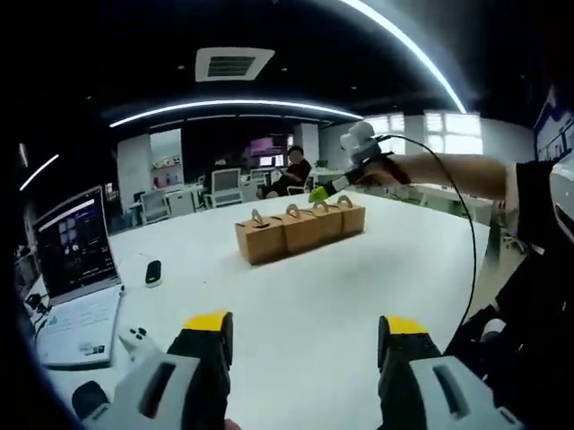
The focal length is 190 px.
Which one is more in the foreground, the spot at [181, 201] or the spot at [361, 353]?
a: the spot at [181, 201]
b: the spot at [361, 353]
b
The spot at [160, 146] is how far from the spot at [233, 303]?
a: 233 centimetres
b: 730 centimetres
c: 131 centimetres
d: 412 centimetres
d
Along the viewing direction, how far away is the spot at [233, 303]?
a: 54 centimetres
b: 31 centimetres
b
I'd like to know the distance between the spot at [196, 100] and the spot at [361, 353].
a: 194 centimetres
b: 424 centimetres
b
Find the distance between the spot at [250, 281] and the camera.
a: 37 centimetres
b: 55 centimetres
a
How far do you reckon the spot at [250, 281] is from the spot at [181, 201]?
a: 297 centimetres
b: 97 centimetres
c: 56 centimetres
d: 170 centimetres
a
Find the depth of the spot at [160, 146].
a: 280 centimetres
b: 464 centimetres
a
